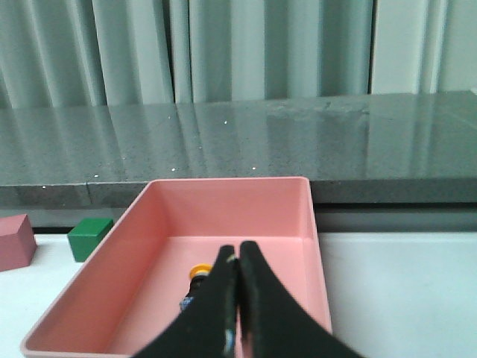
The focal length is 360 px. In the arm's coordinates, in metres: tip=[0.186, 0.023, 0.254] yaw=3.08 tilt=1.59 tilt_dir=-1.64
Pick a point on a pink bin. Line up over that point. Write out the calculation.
Pink bin: pixel (121, 300)
Where the gripper would land: below the picture
Offset right in the picture ≈ -0.166 m
Offset up in the picture ≈ 0.261 m
Picture right, in the arm's axes = (cos(yaw), sin(yaw)) = (cos(3.08), sin(3.08)) = (-0.998, 0.062)
Picture up, in the arm's axes = (-sin(yaw), cos(yaw)) = (-0.062, -0.998)
Move = offset right × picture right + offset up × picture up = -0.166 × (-0.998, 0.062) + 0.261 × (-0.062, -0.998) = (0.149, -0.271) m
New position = tip + move = (0.186, 0.023) + (0.149, -0.271) = (0.335, -0.248) m
Distance to move = √(0.149² + (-0.271)²) = 0.309 m
Lined up before moving (within 0.02 m)? 0.309 ≥ 0.02, so no
